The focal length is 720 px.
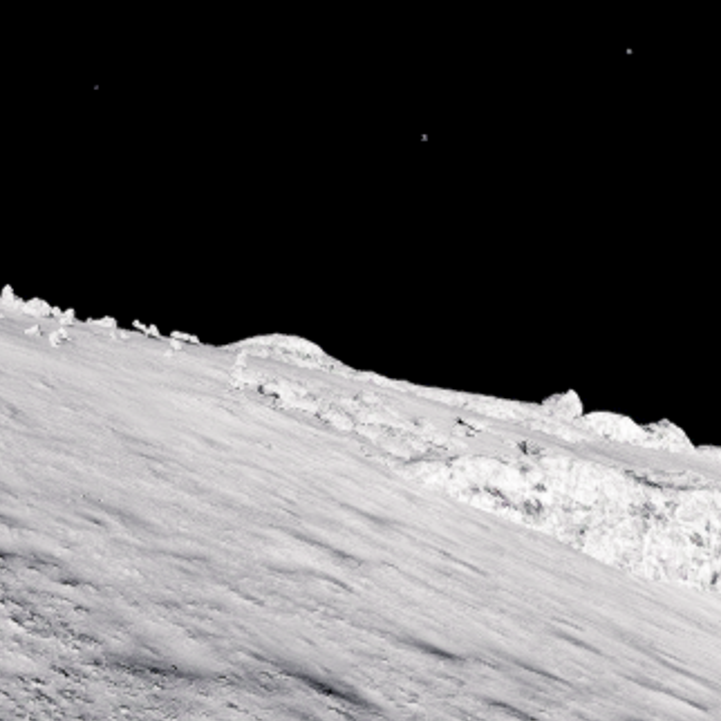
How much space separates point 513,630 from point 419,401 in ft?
65.9

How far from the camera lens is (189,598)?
7842 millimetres

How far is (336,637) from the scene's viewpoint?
8466mm

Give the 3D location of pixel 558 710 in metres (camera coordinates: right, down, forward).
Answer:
(2.24, 3.98, 8.98)

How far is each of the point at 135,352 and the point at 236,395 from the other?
4024 mm

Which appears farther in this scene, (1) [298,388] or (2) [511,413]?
(2) [511,413]

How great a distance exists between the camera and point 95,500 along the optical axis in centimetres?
994

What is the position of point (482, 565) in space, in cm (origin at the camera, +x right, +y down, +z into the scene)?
(231, 389, 1465)

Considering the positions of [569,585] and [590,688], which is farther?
[569,585]

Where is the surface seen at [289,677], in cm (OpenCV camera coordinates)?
(-68, 287, 698)

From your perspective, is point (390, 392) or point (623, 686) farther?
point (390, 392)

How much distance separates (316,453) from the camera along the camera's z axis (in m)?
18.4

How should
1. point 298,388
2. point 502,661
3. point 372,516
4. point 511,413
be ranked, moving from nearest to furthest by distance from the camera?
point 502,661, point 372,516, point 298,388, point 511,413

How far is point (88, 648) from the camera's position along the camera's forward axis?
5998 millimetres

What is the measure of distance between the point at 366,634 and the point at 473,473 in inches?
444

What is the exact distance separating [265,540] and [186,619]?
12.3 feet

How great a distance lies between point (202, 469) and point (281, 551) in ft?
11.0

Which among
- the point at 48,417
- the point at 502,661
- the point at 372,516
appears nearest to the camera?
the point at 502,661

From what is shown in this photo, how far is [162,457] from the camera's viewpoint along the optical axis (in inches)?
522

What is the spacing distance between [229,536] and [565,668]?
5.04 metres

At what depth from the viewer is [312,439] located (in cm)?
1947

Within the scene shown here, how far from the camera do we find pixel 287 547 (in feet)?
36.5

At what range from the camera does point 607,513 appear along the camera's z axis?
19.9 meters
